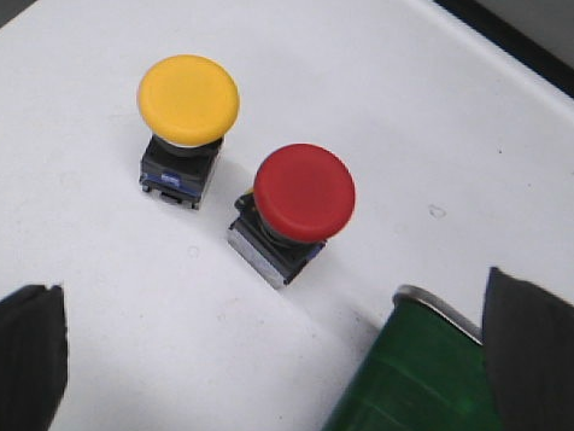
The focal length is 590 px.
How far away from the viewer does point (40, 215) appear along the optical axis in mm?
269

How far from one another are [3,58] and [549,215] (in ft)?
0.967

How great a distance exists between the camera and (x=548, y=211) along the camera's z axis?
0.323 metres

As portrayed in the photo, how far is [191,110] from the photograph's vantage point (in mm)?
221

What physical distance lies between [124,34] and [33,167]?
8.7 cm

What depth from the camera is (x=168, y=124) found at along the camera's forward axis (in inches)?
8.57

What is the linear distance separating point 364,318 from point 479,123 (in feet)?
0.439

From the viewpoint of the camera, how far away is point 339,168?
0.225 m

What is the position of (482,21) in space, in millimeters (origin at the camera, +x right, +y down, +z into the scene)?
(119, -118, 360)

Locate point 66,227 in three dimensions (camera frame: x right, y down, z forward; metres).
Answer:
(-0.100, 0.005, 0.269)

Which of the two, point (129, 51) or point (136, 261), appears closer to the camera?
point (136, 261)

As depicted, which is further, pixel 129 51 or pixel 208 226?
pixel 129 51

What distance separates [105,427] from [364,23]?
0.252 m

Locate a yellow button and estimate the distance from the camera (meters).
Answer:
(188,100), 0.223 meters

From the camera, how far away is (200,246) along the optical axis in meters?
0.280

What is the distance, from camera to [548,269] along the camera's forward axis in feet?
1.022

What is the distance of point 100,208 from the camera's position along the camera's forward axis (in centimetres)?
27.6

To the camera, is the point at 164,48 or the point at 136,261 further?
the point at 164,48

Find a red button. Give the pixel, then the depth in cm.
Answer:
(303, 191), 21.9 cm
